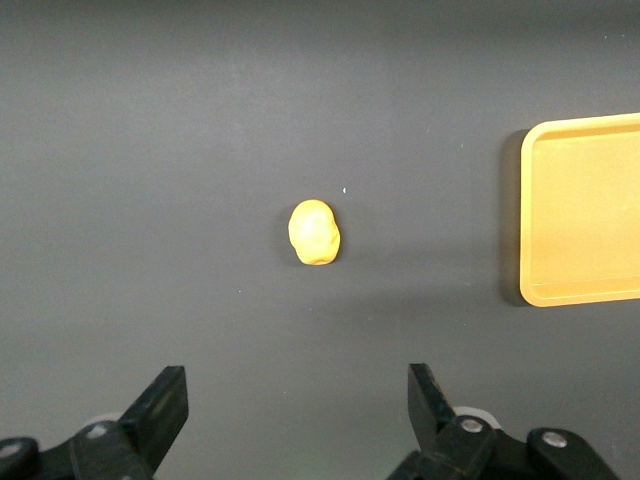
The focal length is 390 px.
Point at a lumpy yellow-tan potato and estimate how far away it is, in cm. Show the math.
Pixel: (314, 234)
Opposite edges: (303, 201), (324, 264)
Size in pixels = sqrt((324 - 303)^2 + (264 - 201)^2) = 66 px
Real size: about 9.1 cm
Distance = focal length * real size / size in pixels = 390 * 9.1 / 66 = 53.8 cm
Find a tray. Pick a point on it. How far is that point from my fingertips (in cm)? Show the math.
Where the fingertips would meet: at (298, 390), depth: about 16.4 cm
Tray: at (581, 164), depth: about 55.0 cm
Ahead = object depth - fingertip depth = 55.0 - 16.4 = 38.6 cm
Right of the fingertips: about 38.0 cm
Down from the fingertips: about -17.6 cm
Straight-line distance = sqrt(ahead^2 + right^2 + down^2) = sqrt(38.6^2 + 38.0^2 + (-17.6)^2) = 57.0 cm
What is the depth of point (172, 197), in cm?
56.2
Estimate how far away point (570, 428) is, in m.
0.642
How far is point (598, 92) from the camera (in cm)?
53.3
